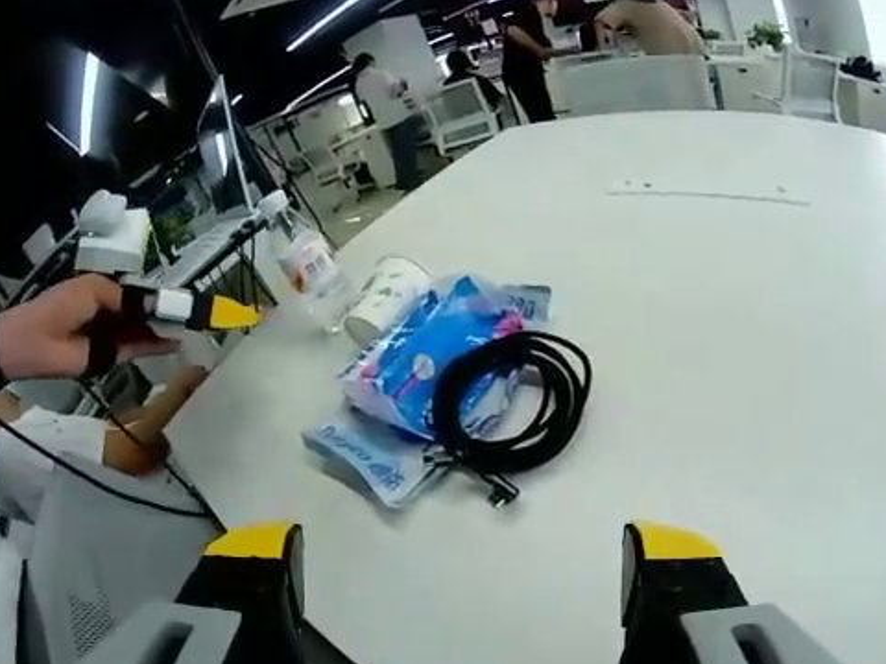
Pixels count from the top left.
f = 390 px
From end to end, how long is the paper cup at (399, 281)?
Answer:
9.5 centimetres
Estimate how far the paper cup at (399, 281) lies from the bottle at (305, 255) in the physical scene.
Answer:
11.5 centimetres
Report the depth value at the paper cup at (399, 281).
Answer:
36.4 centimetres
